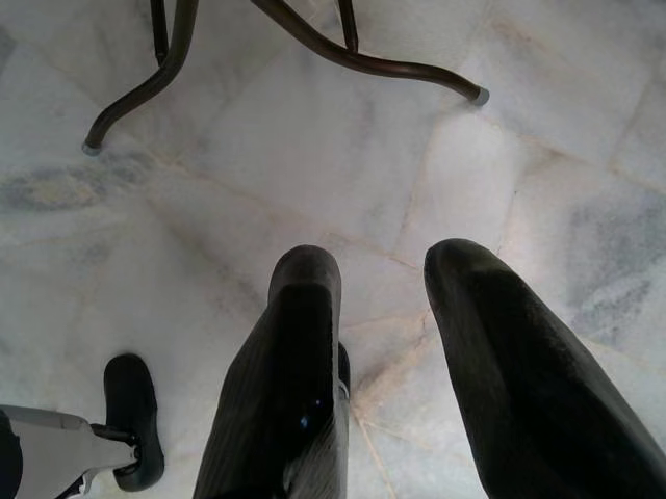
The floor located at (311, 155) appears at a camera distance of 66 cm.
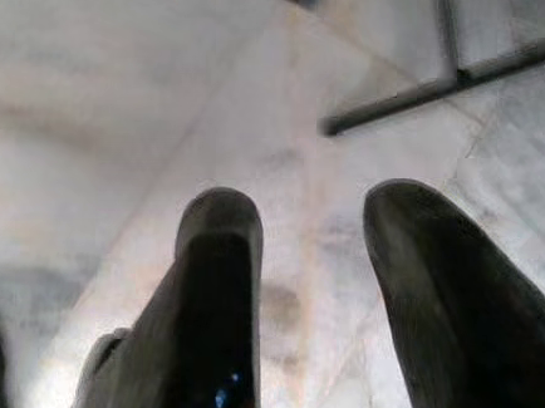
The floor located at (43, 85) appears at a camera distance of 63 cm.
